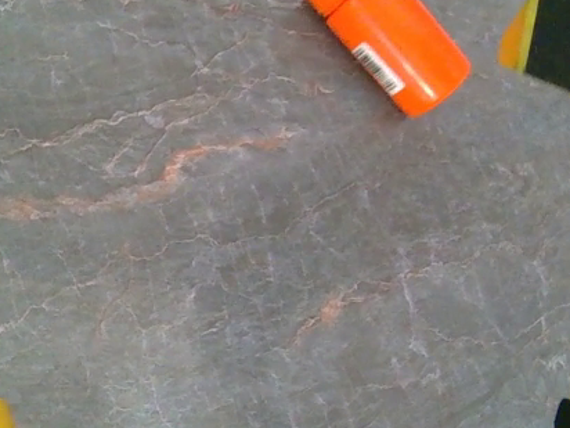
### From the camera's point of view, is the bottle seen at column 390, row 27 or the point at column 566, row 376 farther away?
The point at column 566, row 376.

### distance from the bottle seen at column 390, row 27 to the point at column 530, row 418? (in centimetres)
~27.3 centimetres.

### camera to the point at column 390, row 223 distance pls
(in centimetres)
~34.7 centimetres.

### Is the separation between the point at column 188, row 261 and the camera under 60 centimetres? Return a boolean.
True

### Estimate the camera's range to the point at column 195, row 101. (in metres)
~0.294 metres.

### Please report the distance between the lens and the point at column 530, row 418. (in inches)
~14.2 inches.

